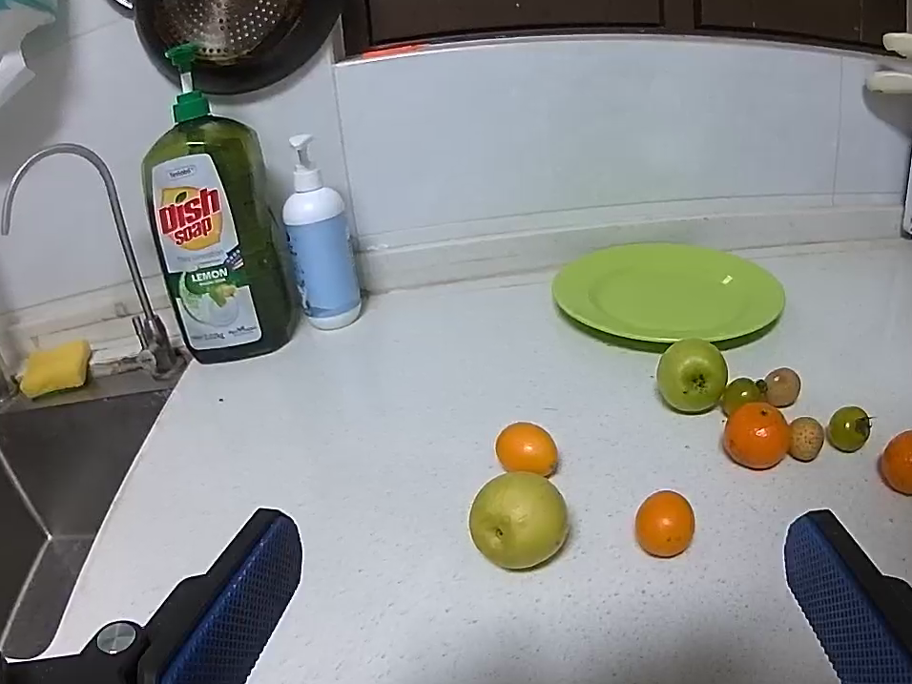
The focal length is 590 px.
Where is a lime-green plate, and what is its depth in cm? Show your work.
Position in the image: (642, 291)
Opposite edges: (552, 293), (783, 293)
Span in pixels = 783 - 552 = 231 px
Real span ≈ 22.2 cm
Depth = focal length × real span / span in pixels = 590 × 22.2 / 231 = 56.7 cm
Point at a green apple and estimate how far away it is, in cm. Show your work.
Position in the image: (520, 510)
Opposite edges: (513, 472), (523, 569)
Span in pixels = √((523 - 513)² + (569 - 472)²) = 98 px
Real span ≈ 4.9 cm
Depth = focal length × real span / span in pixels = 590 × 4.9 / 98 = 29.5 cm
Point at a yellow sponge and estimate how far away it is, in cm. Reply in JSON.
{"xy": [53, 368], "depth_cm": 49.5}
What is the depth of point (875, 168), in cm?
68.1
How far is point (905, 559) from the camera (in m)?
0.27
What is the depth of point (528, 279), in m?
0.63
